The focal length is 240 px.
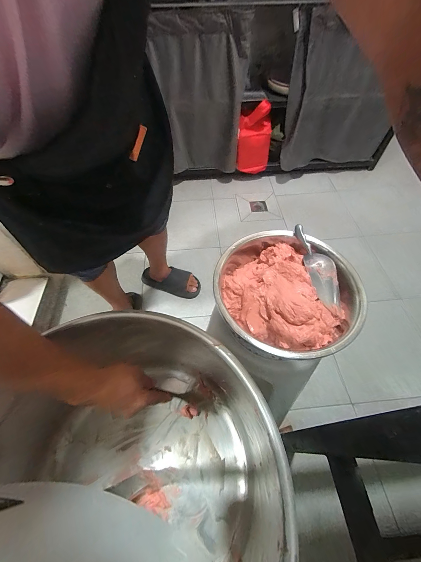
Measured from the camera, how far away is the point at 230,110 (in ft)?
4.123

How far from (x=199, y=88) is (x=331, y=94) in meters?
0.658

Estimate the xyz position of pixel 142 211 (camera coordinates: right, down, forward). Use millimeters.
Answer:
(-179, -185, 637)

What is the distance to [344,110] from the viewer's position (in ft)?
4.331

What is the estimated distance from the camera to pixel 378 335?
3.477 ft

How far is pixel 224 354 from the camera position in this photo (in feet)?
1.223

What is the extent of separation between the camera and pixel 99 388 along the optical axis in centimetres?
38.7

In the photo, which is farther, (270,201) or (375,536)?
(270,201)

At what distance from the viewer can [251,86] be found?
1.331 metres

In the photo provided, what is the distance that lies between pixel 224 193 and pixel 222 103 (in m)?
0.465

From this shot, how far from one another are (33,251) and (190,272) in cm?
66.8

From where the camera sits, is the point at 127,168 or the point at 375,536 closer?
the point at 375,536

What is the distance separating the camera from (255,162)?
1.509 meters

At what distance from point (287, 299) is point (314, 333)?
0.248 feet

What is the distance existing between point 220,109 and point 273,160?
45.3 cm

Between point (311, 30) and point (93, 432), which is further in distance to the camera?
point (311, 30)

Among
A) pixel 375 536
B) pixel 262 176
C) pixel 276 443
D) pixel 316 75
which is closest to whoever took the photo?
pixel 276 443

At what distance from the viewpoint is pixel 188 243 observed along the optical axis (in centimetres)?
128.2

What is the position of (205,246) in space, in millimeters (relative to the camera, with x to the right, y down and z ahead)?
(-25, -184, 1287)

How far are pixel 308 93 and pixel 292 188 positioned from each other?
0.526 m

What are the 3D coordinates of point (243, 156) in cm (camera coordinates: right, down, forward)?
(20.2, -75.6, 145.7)

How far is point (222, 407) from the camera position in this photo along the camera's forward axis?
23.01 inches

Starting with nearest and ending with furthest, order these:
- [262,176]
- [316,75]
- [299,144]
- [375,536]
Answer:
[375,536] → [316,75] → [299,144] → [262,176]
